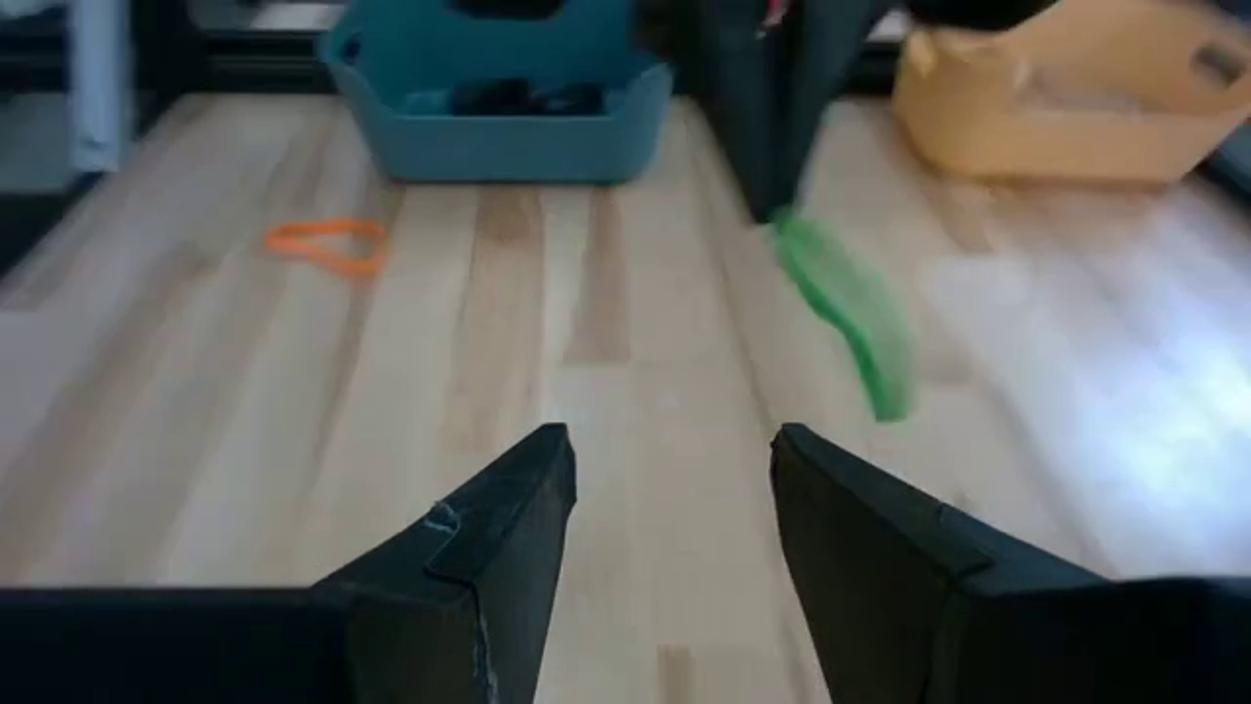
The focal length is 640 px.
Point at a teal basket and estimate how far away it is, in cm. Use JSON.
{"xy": [405, 47], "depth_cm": 44.0}
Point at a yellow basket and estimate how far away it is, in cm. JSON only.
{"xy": [1101, 94], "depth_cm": 47.2}
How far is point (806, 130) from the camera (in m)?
0.16
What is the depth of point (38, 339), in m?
0.30
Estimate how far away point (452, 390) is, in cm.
28.7
